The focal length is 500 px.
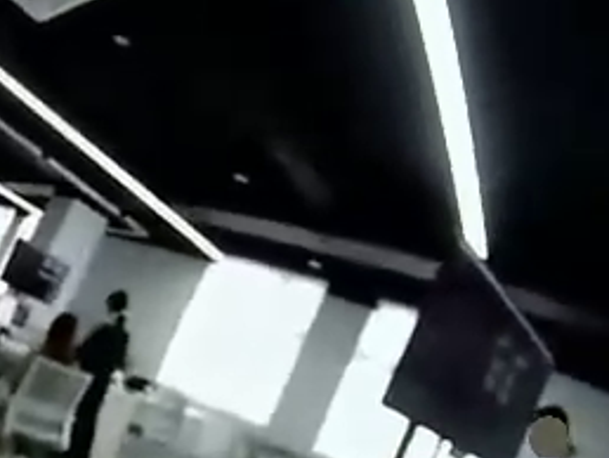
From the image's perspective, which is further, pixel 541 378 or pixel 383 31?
pixel 383 31

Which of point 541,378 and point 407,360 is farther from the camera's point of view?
point 541,378

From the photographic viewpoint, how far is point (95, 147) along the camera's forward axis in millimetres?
4168

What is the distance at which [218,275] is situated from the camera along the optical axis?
6068 millimetres

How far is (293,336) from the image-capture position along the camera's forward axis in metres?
5.297

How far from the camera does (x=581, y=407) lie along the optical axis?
3.769 meters

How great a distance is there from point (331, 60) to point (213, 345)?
3.843m

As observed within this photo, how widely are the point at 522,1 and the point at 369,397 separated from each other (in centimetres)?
396.4

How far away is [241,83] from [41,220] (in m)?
4.488

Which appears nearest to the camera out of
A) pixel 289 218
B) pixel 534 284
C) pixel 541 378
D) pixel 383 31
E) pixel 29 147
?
pixel 541 378

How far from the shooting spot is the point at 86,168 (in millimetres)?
5623

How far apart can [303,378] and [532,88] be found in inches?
150.38

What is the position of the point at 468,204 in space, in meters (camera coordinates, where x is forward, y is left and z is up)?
(2.503, -0.834, 0.154)

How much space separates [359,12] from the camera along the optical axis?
2256mm

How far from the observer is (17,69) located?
3578 mm

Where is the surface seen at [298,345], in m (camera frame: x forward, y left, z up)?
(5.221, 0.066, -1.241)

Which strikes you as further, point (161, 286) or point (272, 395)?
point (161, 286)

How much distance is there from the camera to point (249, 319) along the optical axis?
18.320 feet

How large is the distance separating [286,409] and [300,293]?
1.311 meters

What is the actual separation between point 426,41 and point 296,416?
4084mm

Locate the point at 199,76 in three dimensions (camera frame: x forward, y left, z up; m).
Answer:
(3.235, 0.712, 1.062)

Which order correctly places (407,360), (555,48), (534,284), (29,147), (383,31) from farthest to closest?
(29,147)
(534,284)
(383,31)
(555,48)
(407,360)

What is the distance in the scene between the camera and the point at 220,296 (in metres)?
5.875
